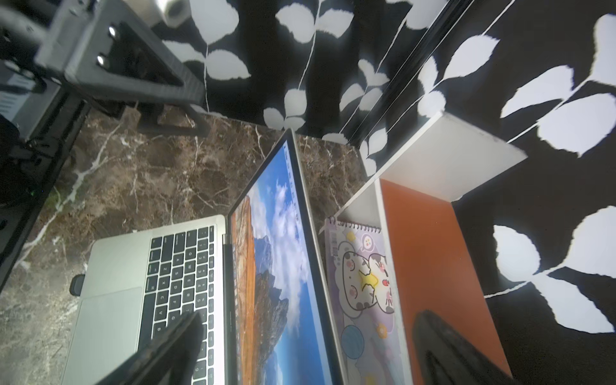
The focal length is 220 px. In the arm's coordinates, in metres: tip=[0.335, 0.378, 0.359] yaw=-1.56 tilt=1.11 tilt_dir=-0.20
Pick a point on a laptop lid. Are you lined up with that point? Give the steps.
Laptop lid: pixel (281, 348)
Where the gripper would land if it went straight down: (233, 344)
Error right in the picture ≈ 0.027 m
Error up in the picture ≈ -0.005 m
Picture right, in the arm's axes = (cos(yaw), sin(yaw)) = (cos(-1.56), sin(-1.56)) = (0.011, -1.000)
Picture up, in the arm's axes = (-sin(yaw), cos(yaw)) = (1.000, 0.011)
Move = error right × picture right + error up × picture up = 0.027 × (0.011, -1.000) + (-0.005) × (1.000, 0.011) = (-0.005, -0.027) m
Goal = tip + move = (0.335, 0.378) + (-0.005, -0.027) = (0.330, 0.351) m
Length of the move = √((-0.005)² + (-0.027)²) = 0.027 m
Lined up (within 0.02 m)? 0.027 ≥ 0.02, so no
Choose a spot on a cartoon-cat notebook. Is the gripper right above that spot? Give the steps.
Cartoon-cat notebook: pixel (360, 285)
Where the gripper would land if it went straight down: (233, 344)
Error right in the picture ≈ 0.187 m
Error up in the picture ≈ 0.082 m
Picture right, in the arm's axes = (cos(yaw), sin(yaw)) = (cos(-1.56), sin(-1.56)) = (0.011, -1.000)
Picture up, in the arm's axes = (-sin(yaw), cos(yaw)) = (1.000, 0.011)
Move = error right × picture right + error up × picture up = 0.187 × (0.011, -1.000) + 0.082 × (1.000, 0.011) = (0.084, -0.186) m
Goal = tip + move = (0.335, 0.378) + (0.084, -0.186) = (0.419, 0.192) m
Length of the move = √(0.084² + (-0.186)²) = 0.204 m
Lined up (within 0.02 m)? 0.204 ≥ 0.02, so no
